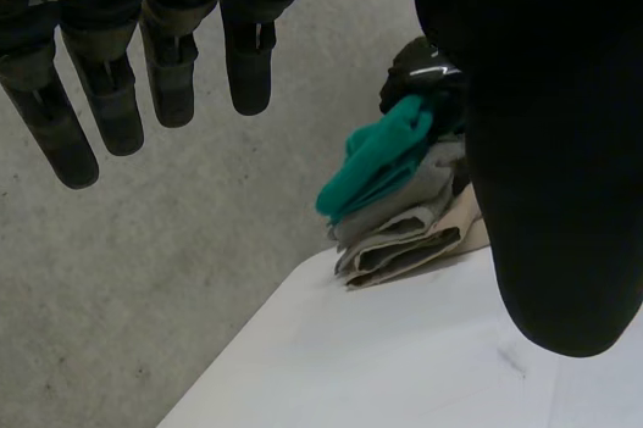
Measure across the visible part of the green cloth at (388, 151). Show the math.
True size ≈ 19.3 cm
Edge pixels: (316, 202), (432, 121)
Apparent size = √((432 - 316)² + (202 - 121)²) = 141 px
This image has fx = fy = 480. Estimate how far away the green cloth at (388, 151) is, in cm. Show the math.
Distance = focal length · true size / apparent size = 480 · 19.3 / 141 = 65.7 cm
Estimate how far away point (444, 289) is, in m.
0.55
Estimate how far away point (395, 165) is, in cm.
60.8
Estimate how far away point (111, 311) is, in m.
0.71
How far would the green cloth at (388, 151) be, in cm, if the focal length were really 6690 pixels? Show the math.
Distance = focal length · true size / apparent size = 6690 · 19.3 / 141 = 915.7 cm
